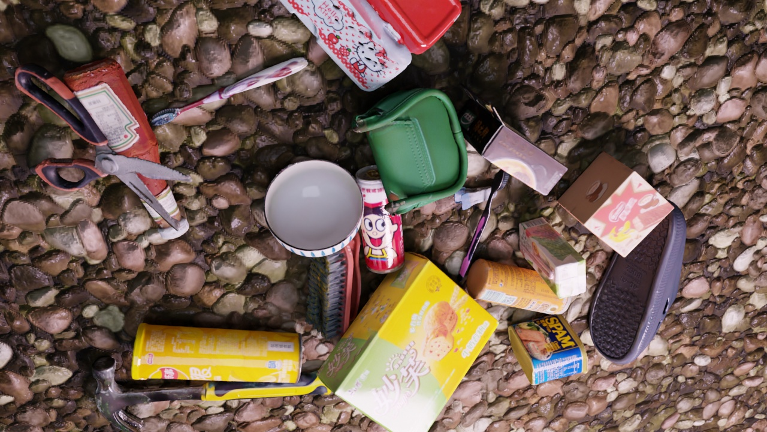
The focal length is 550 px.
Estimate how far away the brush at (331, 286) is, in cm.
73.3
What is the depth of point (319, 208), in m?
0.630
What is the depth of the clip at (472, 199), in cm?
73.6
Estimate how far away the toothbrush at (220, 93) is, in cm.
61.5
